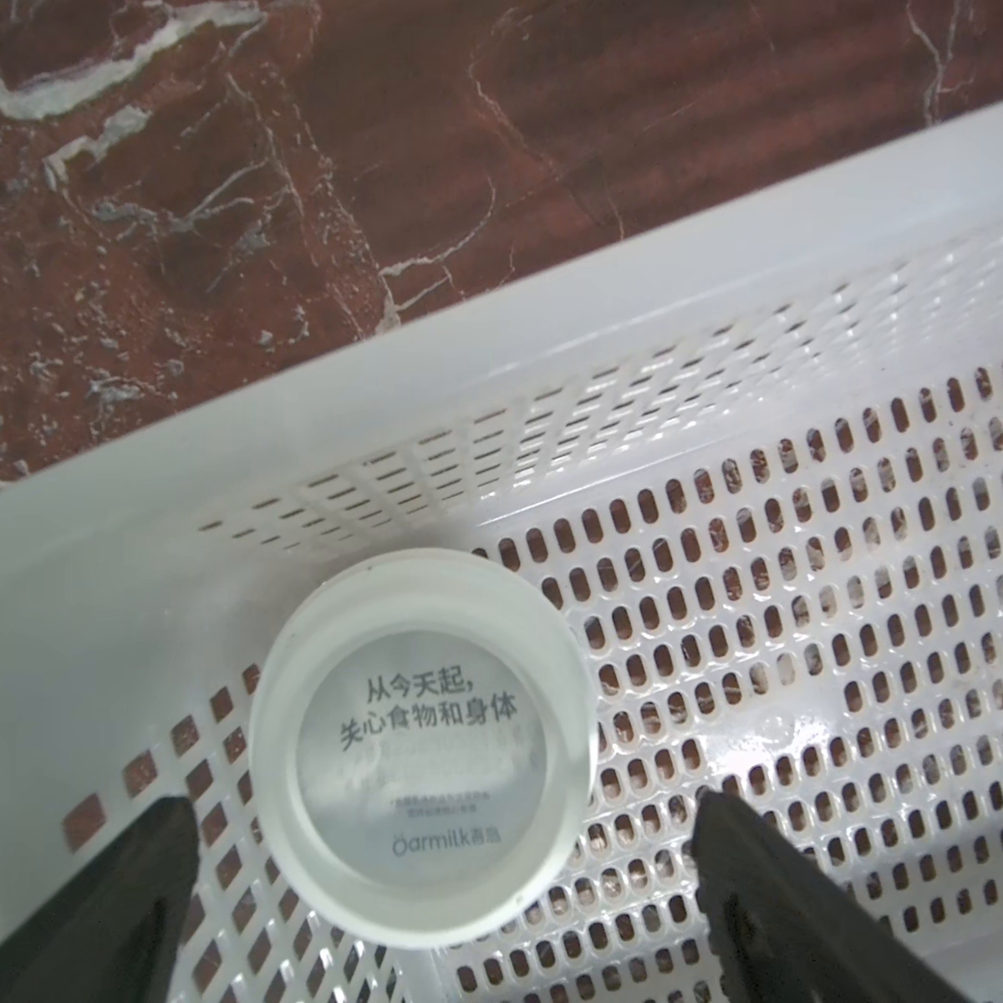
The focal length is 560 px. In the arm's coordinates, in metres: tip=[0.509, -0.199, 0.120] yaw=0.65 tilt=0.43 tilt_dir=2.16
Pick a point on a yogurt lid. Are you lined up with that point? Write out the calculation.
Yogurt lid: at (420, 755)
Where the gripper would land: (443, 804)
Gap right in the image ≈ -0.004 m
Gap up in the image ≈ 0.008 m
Image right, in the arm's axes = (cos(yaw), sin(yaw)) = (cos(0.65), sin(0.65)) = (0.796, 0.605)
Image up, in the arm's axes = (-sin(yaw), cos(yaw)) = (-0.605, 0.796)
Move = gap right × image right + gap up × image up = -0.004 × (0.796, 0.605) + 0.008 × (-0.605, 0.796) = (-0.008, 0.004) m
New position = tip + move = (0.509, -0.199) + (-0.008, 0.004) = (0.501, -0.195) m
Distance to move = √((-0.008)² + 0.004²) = 0.009 m
Lined up (within 0.02 m)? 0.009 < 0.02, so yes
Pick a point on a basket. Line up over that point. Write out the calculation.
Basket: at (180, 487)
Where the gripper would land: (443, 804)
Gap right in the image ≈ -0.041 m
Gap up in the image ≈ 0.052 m
Image right, in the arm's axes = (cos(yaw), sin(yaw)) = (cos(0.65), sin(0.65)) = (0.796, 0.605)
Image up, in the arm's axes = (-sin(yaw), cos(yaw)) = (-0.605, 0.796)
Move = gap right × image right + gap up × image up = -0.041 × (0.796, 0.605) + 0.052 × (-0.605, 0.796) = (-0.064, 0.017) m
New position = tip + move = (0.509, -0.199) + (-0.064, 0.017) = (0.445, -0.182) m
Distance to move = √((-0.064)² + 0.017²) = 0.066 m
Lined up already (within 0.02 m)? 0.066 ≥ 0.02, so no
